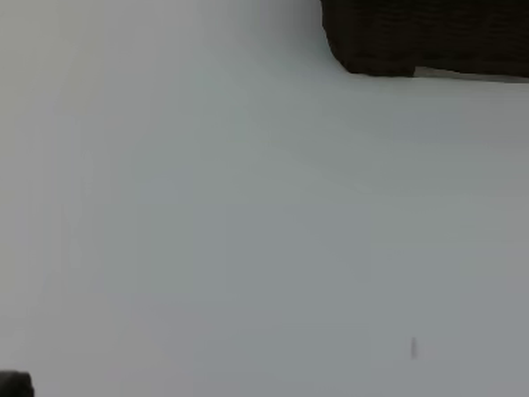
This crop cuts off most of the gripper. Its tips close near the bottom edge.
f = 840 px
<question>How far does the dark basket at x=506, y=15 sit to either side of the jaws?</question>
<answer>Right 123 mm</answer>
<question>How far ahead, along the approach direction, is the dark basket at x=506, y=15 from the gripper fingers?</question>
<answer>Approx. 382 mm</answer>
